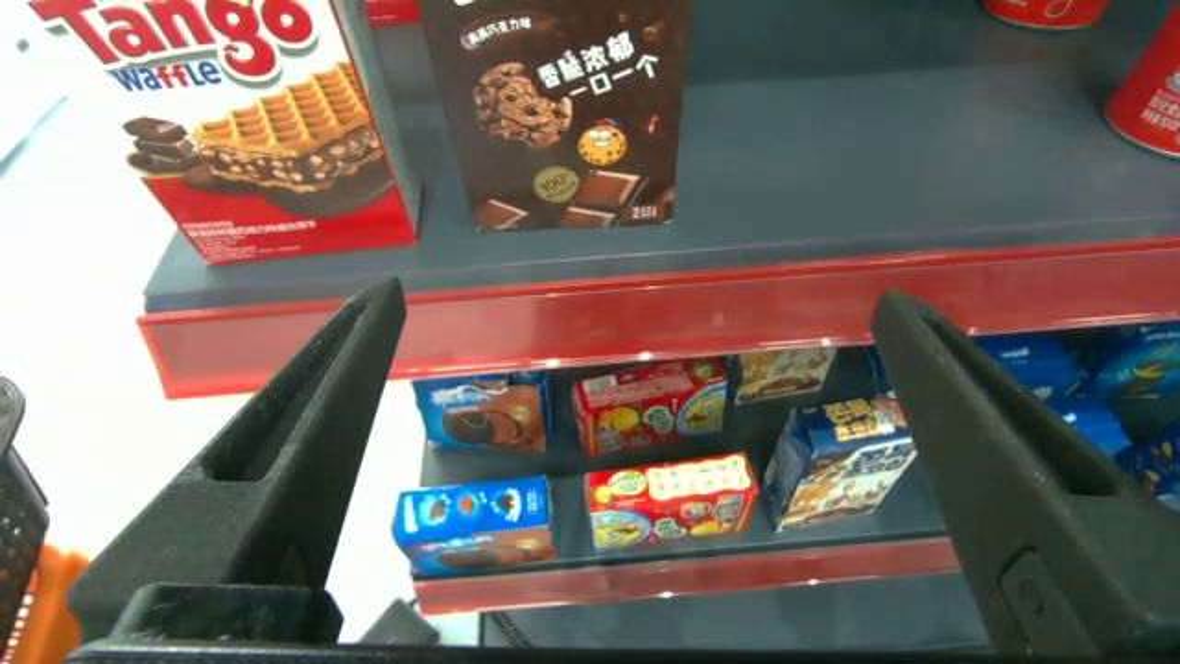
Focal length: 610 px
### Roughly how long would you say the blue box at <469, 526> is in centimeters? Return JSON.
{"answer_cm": 12.3}

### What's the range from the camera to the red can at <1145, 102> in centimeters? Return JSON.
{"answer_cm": 25.2}

